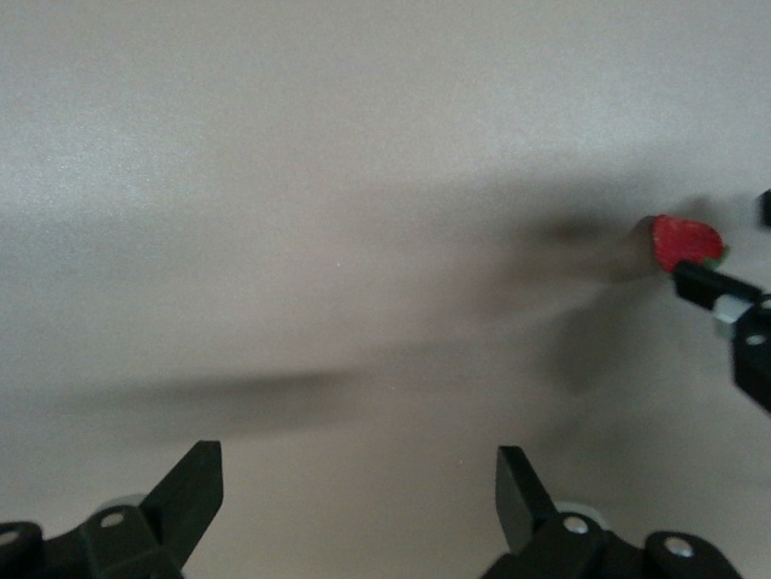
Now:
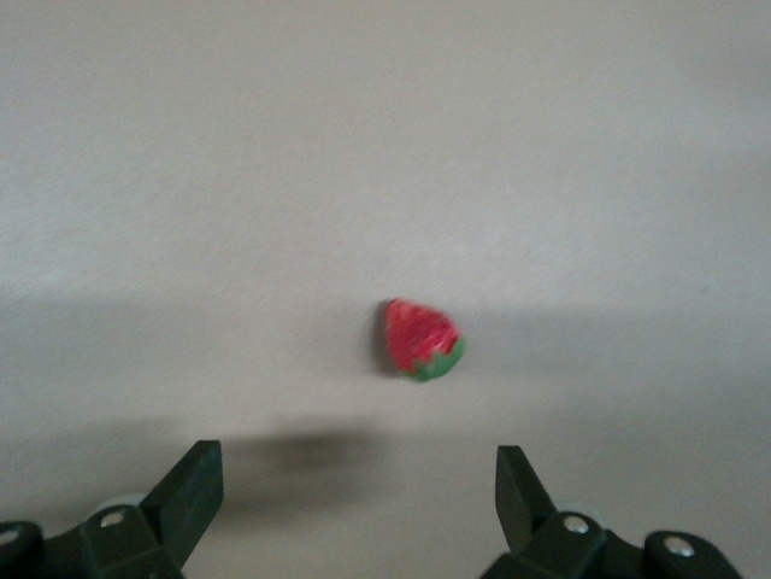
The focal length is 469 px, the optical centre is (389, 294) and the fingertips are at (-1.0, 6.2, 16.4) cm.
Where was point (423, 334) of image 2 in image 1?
[694, 245]
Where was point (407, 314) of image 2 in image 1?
[676, 228]
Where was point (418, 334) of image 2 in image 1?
[689, 245]
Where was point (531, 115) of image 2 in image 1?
out of view
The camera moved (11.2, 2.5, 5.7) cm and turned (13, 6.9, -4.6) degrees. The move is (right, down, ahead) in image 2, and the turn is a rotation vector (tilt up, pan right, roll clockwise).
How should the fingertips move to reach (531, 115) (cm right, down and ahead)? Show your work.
Match in image 1: out of view, so can't triangulate
Estimated depth ≈ 22.1 cm
Right of the camera = (x - centre x) × depth / focal length = (531 - 389) × 22.1 / 469 = 6.7 cm
Down from the camera = (y - centre y) × depth / focal length = (115 - 294) × 22.1 / 469 = -8.4 cm
From the fingertips = (right, down, depth) - fingertips = (6.7, -8.4, 22.1) - (-1.0, 6.2, 16.4) = (7.7, -14.6, 5.7) cm
Between the fingers? no
